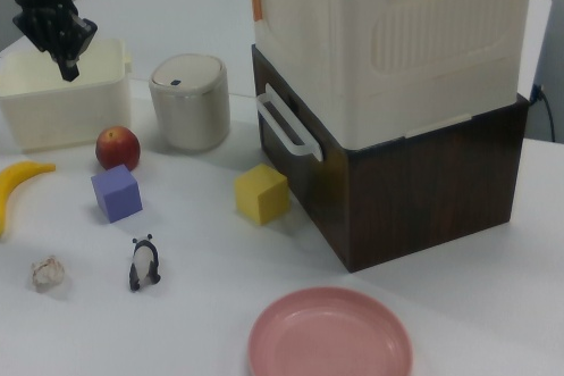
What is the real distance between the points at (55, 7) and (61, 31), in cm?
3.5
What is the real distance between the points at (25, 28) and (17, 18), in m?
0.02
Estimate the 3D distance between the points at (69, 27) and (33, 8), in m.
0.05
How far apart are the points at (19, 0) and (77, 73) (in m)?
0.14
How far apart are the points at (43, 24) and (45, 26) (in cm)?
0.4
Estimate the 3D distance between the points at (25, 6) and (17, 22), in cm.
7.7
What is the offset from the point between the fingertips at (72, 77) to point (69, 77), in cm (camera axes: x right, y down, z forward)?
0.0, 0.1, -1.4
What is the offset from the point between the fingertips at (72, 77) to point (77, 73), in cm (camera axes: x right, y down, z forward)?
1.0, -0.5, -1.3
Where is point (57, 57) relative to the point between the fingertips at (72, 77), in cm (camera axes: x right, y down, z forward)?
-1.6, -2.6, -2.3
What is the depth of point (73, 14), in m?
0.87
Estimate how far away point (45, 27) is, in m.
0.90
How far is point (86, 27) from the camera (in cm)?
86.7
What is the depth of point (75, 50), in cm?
89.0
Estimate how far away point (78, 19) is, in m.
0.87
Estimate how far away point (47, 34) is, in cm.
90.0
